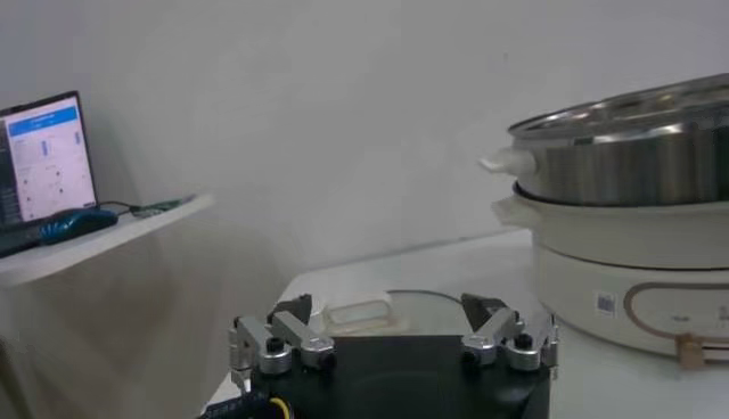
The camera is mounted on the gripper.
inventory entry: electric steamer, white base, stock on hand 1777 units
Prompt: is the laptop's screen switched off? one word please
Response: no

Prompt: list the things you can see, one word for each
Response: laptop, mouse, shelf, steamer, table, gripper, cable, wall

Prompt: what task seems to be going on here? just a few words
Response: maybe handling a cooking pot

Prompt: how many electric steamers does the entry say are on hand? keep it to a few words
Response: 1777 units

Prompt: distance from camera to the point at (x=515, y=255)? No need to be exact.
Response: about 24 inches

